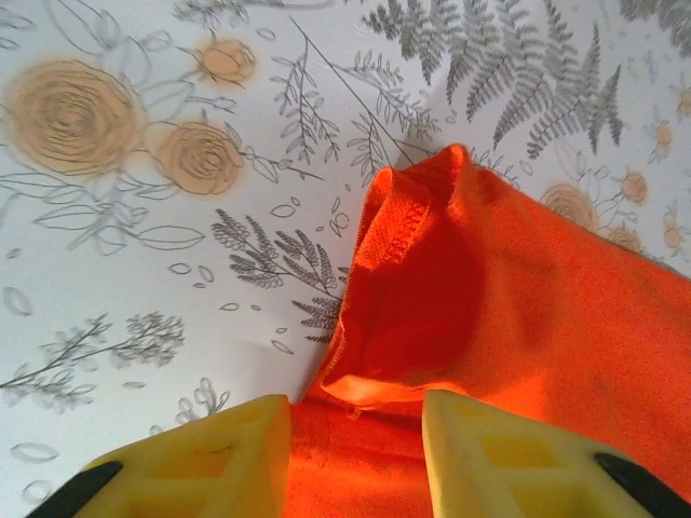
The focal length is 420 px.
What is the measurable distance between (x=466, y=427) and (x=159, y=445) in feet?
0.171

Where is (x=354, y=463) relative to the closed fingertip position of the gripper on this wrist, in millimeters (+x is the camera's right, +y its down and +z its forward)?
(0, 38, 55)

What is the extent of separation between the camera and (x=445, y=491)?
76 millimetres

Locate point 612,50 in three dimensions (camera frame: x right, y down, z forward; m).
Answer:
(0.150, -0.119, 0.237)

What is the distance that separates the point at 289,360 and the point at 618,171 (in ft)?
0.667

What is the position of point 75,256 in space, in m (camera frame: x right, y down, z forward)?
(-0.088, -0.001, 0.133)

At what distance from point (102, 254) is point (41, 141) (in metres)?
0.040

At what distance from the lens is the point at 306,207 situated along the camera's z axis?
162mm

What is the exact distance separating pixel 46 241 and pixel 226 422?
0.097 metres

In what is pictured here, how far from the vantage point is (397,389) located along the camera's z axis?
138 mm

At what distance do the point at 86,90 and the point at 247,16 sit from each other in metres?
0.065

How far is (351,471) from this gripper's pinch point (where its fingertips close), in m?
0.068

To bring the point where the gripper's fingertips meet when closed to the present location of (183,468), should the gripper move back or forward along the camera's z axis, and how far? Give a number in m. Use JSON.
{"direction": "back", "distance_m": 0.022}

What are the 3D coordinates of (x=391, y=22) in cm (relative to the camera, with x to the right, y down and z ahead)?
(1.9, -10.6, 18.5)

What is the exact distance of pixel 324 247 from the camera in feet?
0.536

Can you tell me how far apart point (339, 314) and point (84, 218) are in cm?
9.0

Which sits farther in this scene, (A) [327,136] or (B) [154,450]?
(A) [327,136]

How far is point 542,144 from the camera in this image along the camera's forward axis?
0.210m

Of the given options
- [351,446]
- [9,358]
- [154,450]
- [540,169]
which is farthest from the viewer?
[540,169]

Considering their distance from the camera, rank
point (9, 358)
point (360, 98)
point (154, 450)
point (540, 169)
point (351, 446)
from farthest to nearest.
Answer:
1. point (540, 169)
2. point (360, 98)
3. point (351, 446)
4. point (9, 358)
5. point (154, 450)

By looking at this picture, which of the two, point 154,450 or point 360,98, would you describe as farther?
point 360,98

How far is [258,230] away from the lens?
15.5cm

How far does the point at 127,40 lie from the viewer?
146mm

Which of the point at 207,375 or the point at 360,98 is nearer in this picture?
the point at 207,375

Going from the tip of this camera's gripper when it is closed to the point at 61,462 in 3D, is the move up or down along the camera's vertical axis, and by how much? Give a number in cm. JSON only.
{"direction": "down", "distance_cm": 2.7}

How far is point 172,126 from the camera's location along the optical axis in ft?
0.485

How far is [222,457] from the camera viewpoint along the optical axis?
71mm
